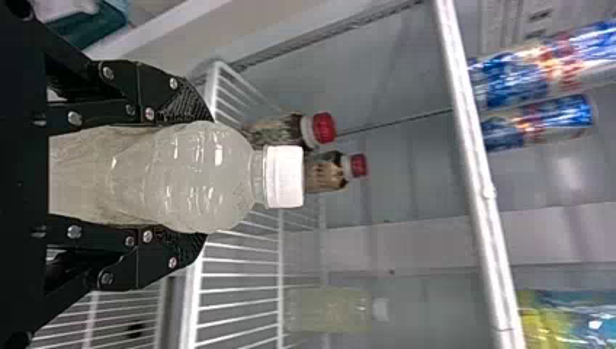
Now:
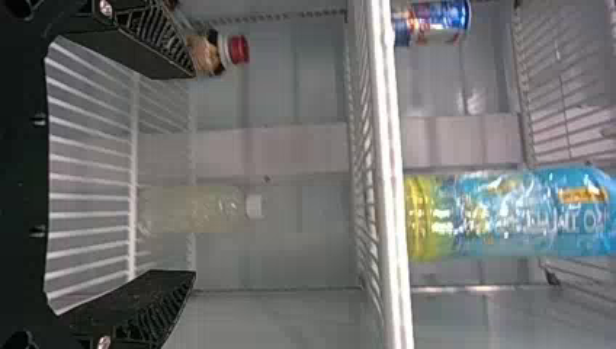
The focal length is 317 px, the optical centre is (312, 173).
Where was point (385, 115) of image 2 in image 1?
[494, 262]
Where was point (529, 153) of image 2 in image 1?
out of view
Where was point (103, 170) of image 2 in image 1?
[256, 264]
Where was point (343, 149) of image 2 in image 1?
[468, 242]
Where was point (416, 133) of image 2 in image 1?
[553, 223]
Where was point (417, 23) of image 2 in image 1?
[529, 127]
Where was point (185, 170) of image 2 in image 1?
[318, 265]
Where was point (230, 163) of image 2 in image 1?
[356, 258]
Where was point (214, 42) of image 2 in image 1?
[338, 164]
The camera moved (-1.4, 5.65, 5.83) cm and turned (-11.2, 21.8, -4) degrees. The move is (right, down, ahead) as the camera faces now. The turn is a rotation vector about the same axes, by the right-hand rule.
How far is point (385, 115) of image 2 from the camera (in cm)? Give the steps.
Same point in image 1: (494, 262)
Lens distortion: small
Without the rotation = (494, 262) rotated by (11.2, -21.8, 4) degrees = (350, 197)
Parallax in y = 197 − 115 = 82 px
Pixels from centre = 197 − 173 = 24 px
Depth = (focal length × move down − pixels from centre × move ahead) / parallax = (317 × 5.65 − 24 × 5.83) / 82 = (1791.05 − 139.92) / 82 = 1651.13 / 82 = 20.1 cm
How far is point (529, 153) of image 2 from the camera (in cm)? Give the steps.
Same point in image 1: out of view, so can't triangulate
Depth by eye ≈ 49.8 cm
